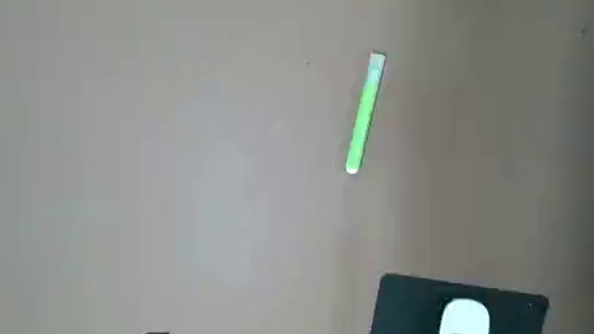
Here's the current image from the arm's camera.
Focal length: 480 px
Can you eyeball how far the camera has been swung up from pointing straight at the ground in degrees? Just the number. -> 11
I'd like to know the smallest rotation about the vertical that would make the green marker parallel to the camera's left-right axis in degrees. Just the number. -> 79
